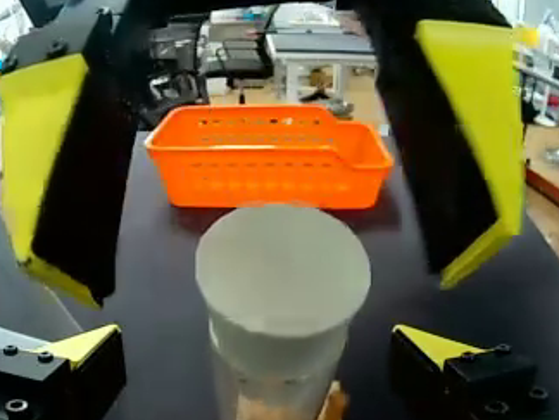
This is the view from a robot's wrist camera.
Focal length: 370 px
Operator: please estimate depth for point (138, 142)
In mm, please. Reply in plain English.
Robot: I'd estimate 631 mm.
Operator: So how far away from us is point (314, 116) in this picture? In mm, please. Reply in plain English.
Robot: Roughly 524 mm.
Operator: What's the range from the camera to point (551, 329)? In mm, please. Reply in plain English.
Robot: Its depth is about 280 mm.
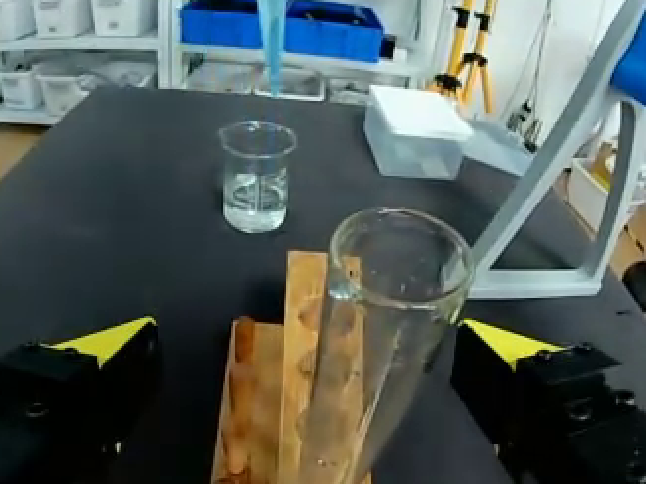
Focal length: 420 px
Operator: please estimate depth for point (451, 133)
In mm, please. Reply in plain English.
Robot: I'd estimate 450 mm.
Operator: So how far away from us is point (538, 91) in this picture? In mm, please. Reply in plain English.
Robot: Roughly 2288 mm.
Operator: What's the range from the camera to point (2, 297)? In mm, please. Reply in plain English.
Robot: Its depth is about 260 mm.
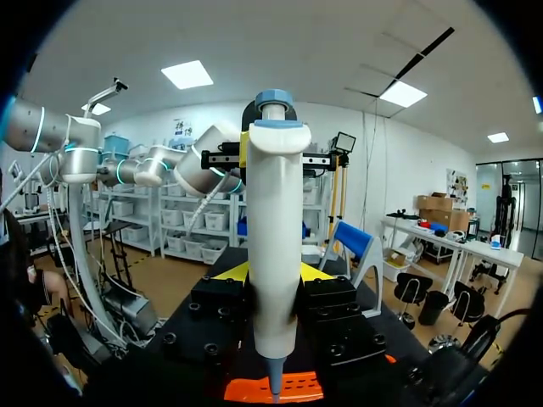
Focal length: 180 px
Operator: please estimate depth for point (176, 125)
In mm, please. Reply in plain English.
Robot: I'd estimate 2703 mm.
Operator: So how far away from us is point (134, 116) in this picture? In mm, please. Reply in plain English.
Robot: Roughly 2689 mm.
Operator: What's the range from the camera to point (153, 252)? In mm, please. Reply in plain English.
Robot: Its depth is about 2249 mm.
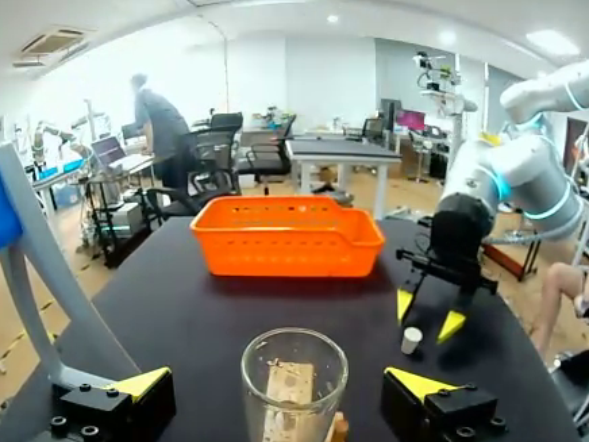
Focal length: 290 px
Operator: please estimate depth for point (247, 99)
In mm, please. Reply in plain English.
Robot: I'd estimate 4768 mm.
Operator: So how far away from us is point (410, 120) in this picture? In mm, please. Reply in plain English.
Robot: Roughly 4666 mm.
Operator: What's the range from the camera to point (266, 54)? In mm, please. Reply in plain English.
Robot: Its depth is about 4481 mm.
